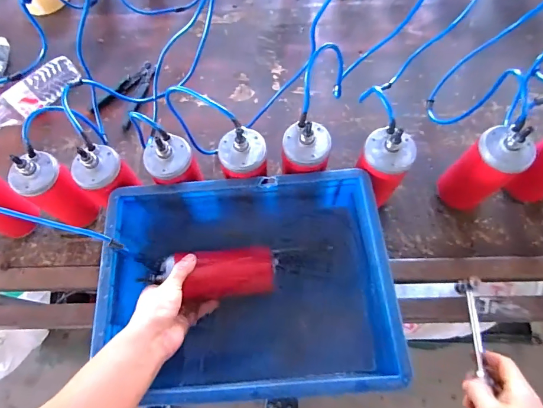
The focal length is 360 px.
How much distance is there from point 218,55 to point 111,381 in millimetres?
715

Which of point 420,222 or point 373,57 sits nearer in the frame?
point 420,222

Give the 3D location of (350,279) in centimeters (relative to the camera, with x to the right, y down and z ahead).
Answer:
(12.1, 11.6, 57.2)

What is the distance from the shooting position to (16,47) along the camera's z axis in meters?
0.82

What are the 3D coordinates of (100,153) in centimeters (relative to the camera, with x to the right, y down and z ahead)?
(-26.7, -7.9, 54.6)

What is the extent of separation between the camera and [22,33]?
2.690ft

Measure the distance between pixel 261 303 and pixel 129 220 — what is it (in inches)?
9.60

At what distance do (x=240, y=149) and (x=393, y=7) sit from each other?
0.61 m

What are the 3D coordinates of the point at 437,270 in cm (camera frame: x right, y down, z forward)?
(28.9, 11.5, 65.6)

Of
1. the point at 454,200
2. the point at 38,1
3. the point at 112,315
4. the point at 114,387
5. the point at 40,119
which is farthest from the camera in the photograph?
the point at 38,1

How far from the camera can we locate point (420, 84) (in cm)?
80.2

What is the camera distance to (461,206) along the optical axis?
664mm

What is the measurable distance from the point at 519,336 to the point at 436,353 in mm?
307

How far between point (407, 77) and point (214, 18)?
487mm

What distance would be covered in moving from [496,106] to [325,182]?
1.517 ft

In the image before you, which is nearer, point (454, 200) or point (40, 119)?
point (454, 200)

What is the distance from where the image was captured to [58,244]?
0.68m

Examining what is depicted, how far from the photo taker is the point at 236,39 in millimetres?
861

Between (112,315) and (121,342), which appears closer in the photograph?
(121,342)

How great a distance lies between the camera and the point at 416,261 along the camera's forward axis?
661 millimetres

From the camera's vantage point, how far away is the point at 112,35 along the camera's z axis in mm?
863

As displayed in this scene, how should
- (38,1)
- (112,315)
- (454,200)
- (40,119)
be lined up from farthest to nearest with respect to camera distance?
(38,1) > (40,119) > (454,200) > (112,315)

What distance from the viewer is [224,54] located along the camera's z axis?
0.85m
